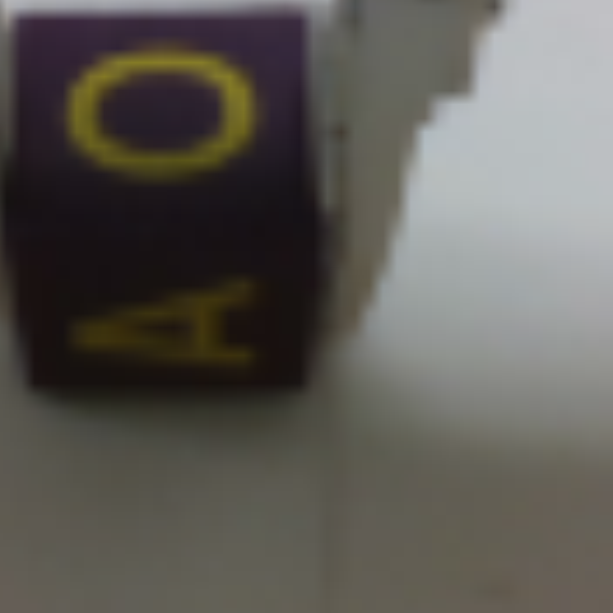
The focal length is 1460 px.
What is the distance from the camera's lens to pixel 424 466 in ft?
0.606

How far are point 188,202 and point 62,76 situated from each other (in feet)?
0.074

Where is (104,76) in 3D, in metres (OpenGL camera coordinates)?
(-0.024, 0.028, -0.174)

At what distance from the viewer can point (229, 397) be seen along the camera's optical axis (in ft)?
0.613

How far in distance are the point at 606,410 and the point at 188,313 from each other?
55 millimetres

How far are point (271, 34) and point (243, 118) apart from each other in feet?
0.041

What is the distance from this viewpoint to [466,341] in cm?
19.5

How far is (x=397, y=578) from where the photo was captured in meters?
0.177

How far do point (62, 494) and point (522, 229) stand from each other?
73mm

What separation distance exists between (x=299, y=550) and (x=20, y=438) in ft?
0.121

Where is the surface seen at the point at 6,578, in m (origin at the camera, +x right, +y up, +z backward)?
(-0.035, -0.032, -0.171)

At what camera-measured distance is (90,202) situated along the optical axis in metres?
0.169

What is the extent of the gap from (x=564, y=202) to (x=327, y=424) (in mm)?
50

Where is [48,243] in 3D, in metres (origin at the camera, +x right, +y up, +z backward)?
(-0.030, 0.007, -0.171)

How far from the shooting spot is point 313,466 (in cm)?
18.3

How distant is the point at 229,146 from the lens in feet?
0.561

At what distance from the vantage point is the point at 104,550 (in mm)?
174

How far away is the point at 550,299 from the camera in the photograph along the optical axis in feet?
0.654
